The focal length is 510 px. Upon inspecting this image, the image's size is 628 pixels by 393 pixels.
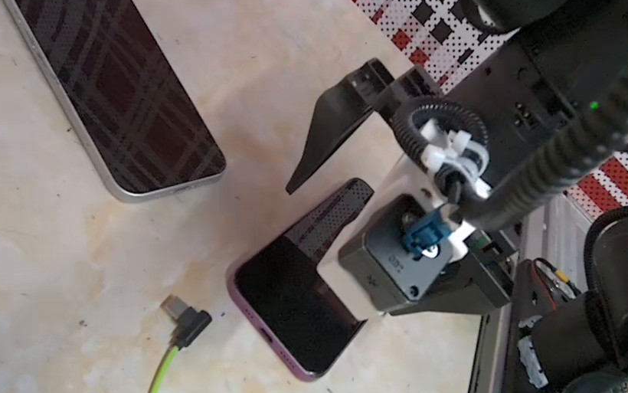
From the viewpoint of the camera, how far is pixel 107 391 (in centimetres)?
22.0

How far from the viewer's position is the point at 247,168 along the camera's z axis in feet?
1.10

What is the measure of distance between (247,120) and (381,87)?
0.377 ft

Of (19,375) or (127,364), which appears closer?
(19,375)

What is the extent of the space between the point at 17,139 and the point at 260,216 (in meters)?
0.13

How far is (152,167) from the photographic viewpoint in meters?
0.29

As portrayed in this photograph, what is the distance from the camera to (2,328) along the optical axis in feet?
0.70

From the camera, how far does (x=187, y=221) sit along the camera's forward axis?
28.9 cm

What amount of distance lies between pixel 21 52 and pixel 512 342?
36.1 cm

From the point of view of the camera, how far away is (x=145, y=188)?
0.28 m

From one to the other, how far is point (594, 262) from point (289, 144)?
0.22 meters

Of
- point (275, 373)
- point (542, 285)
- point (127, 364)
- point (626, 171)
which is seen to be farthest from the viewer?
point (626, 171)

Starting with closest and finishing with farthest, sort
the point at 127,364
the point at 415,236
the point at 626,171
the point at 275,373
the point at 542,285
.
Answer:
1. the point at 415,236
2. the point at 127,364
3. the point at 275,373
4. the point at 542,285
5. the point at 626,171

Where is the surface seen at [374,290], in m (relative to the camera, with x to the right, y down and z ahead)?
(0.025, 0.035, 0.202)

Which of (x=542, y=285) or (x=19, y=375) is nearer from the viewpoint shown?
(x=19, y=375)

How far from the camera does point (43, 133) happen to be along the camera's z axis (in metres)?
0.27

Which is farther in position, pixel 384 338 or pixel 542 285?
pixel 542 285

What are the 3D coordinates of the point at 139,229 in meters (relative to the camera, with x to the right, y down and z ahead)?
(-0.086, 0.016, 0.270)

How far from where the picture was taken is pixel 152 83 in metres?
0.32

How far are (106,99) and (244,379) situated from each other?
0.520 feet

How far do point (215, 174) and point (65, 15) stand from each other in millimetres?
118

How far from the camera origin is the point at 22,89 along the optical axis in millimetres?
278

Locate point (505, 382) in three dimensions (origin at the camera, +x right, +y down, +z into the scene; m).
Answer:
(0.137, 0.123, 0.353)
